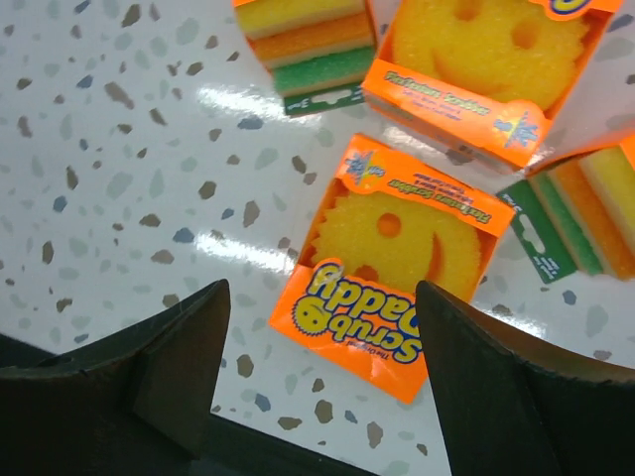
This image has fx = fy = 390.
<question>If this photo were printed and then turned round through a half circle, which side would the thick sponge pack at x=490, y=49 be on, right or left?</question>
<answer>Left.</answer>
<question>Is the orange smiley-sponge pack at x=395, y=225 inside a full-height crop that spans from the image's right edge to the gripper?</question>
<answer>Yes.</answer>
